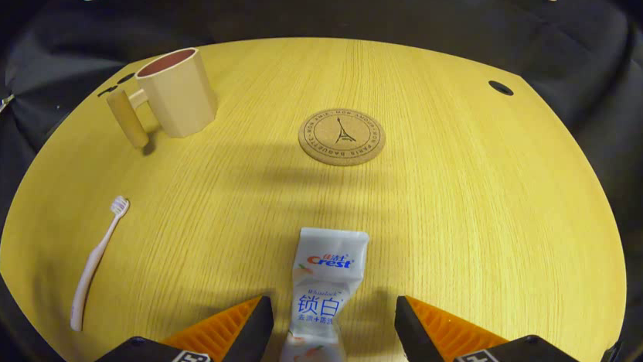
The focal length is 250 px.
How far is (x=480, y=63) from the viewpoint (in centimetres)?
43.8

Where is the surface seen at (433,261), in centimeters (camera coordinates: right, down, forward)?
(8.9, 7.2, 17.5)

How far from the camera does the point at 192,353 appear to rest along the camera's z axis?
6.4 cm

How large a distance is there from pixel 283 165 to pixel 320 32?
420 mm

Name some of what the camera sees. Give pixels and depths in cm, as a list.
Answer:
- round cork coaster (342, 137): 26.2 cm
- white squeezable toothpaste tube (318, 313): 12.8 cm
- beige handled cup (171, 94): 21.9 cm

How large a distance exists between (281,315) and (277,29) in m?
0.583

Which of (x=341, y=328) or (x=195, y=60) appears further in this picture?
(x=195, y=60)

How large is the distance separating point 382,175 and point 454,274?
123 mm

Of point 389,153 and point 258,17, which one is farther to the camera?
point 258,17

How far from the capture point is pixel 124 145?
278 millimetres

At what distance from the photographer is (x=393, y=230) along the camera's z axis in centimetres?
19.4

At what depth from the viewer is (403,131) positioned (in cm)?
27.3

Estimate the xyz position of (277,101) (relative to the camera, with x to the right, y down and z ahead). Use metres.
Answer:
(-0.060, -0.120, 0.313)

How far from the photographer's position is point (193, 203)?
0.213m

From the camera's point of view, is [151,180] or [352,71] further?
[352,71]

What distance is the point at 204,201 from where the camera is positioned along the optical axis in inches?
8.45

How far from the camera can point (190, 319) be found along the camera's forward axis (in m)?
0.144

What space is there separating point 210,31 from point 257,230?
22.14 inches
